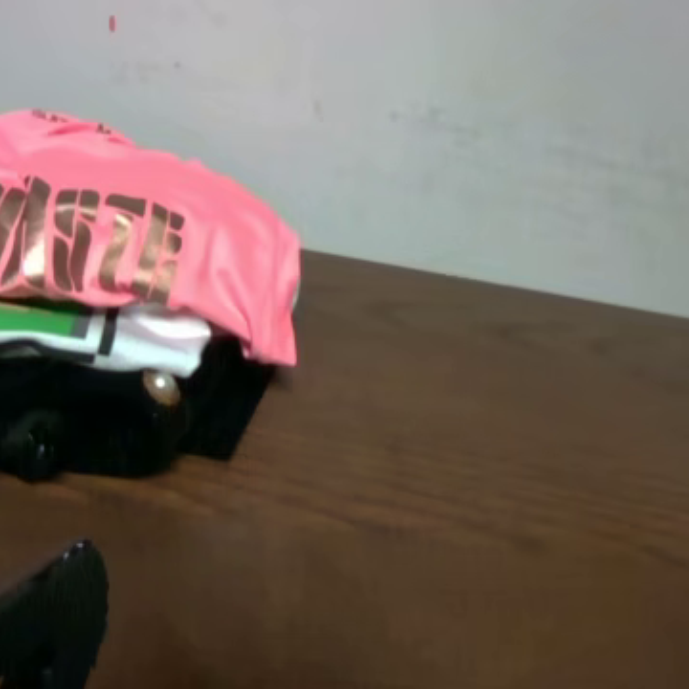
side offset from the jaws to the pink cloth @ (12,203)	0.181 m to the left.
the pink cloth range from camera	0.296 m.
